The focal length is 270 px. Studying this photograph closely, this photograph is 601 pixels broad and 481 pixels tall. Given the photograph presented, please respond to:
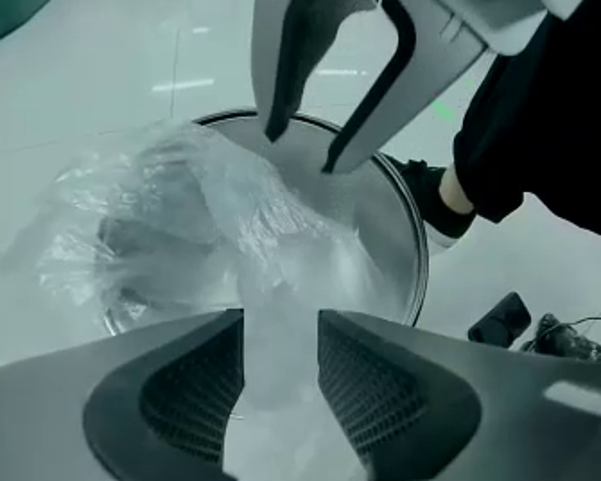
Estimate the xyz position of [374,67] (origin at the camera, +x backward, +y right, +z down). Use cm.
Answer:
(-83.5, 27.9, -61.0)

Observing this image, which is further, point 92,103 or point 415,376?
point 92,103

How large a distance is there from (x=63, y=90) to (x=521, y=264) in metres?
1.39

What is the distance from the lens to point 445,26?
0.264 ft

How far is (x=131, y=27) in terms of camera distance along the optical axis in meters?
0.79

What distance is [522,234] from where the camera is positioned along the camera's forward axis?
59.9 cm

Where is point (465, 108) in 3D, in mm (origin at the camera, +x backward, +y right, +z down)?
(-813, 597, -439)

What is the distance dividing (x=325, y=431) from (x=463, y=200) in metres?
0.44

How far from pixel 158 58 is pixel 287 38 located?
915 mm

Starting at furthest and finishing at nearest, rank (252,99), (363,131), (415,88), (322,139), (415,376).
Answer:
(252,99)
(322,139)
(363,131)
(415,88)
(415,376)

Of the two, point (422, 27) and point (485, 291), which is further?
point (485, 291)

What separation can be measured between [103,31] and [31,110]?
1.775 ft

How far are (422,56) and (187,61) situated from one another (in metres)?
0.90

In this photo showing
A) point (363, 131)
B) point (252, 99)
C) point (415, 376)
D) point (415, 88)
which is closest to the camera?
point (415, 376)

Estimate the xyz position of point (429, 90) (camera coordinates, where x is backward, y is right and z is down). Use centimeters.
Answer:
(-10.0, 5.7, -6.2)

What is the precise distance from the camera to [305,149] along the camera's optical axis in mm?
257

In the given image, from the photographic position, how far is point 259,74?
0.406ft

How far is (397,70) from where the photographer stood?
10.1cm

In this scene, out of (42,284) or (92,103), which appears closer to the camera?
(42,284)

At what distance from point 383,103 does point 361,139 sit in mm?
21

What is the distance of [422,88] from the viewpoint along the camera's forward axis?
100mm

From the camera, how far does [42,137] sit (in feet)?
1.69

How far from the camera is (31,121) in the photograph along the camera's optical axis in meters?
0.53
